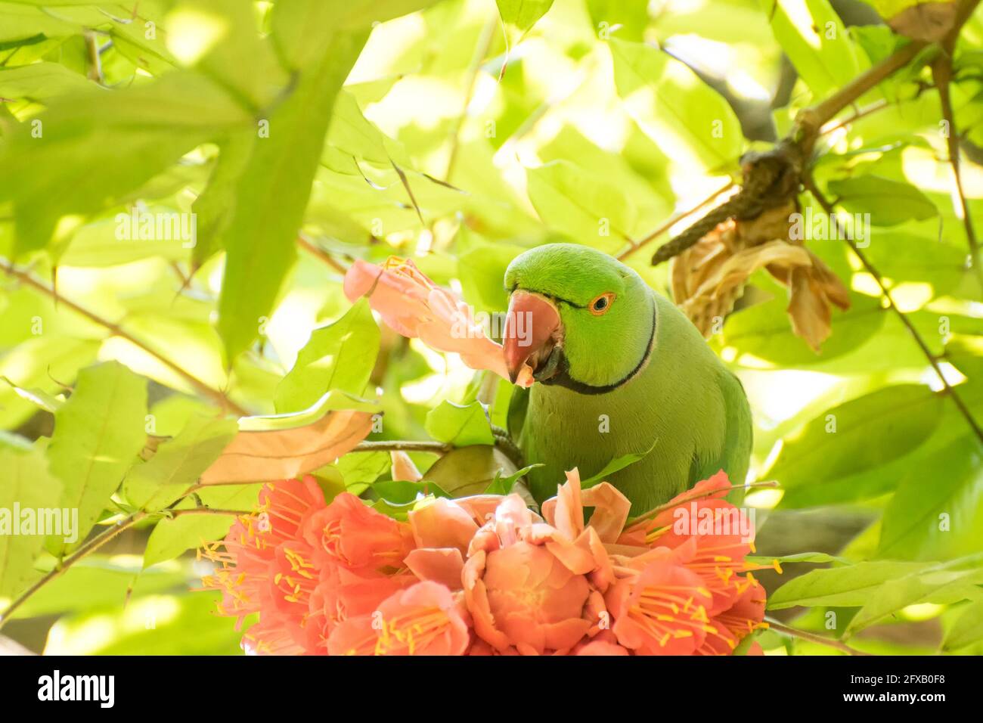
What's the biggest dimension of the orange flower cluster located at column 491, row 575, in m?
around 0.179 meters

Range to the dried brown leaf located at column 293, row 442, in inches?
Close to 16.8 inches.

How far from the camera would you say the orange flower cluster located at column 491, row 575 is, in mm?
415 millimeters or so.

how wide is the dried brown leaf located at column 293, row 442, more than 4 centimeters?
no

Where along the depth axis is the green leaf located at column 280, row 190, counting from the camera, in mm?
Roughly 344 millimeters from the viewpoint.

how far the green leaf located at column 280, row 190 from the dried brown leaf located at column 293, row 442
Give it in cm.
Roughly 11.1 centimeters in a straight line.

